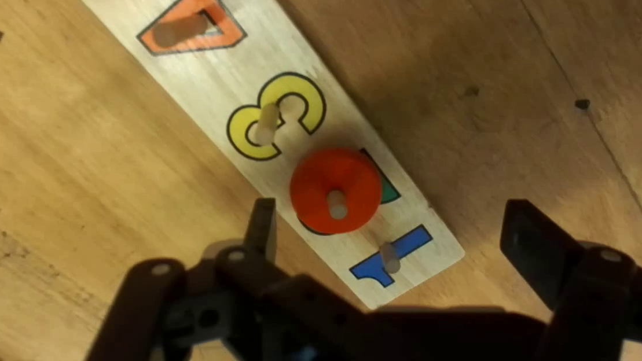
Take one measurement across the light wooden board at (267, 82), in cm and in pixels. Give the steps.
True size ≈ 5.7 cm
Edge pixels: (208, 137), (309, 44)
Size in pixels = √((309 - 208)² + (137 - 44)²) = 137 px
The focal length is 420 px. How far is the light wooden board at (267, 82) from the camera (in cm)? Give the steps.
Distance from the camera = focal length · true size / size in pixels = 420 · 5.7 / 137 = 17.5 cm
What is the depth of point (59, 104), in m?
0.174
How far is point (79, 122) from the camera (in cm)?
17.7
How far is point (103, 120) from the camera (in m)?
0.177
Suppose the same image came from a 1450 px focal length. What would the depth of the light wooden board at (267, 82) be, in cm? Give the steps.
Distance from the camera = focal length · true size / size in pixels = 1450 · 5.7 / 137 = 60.3 cm
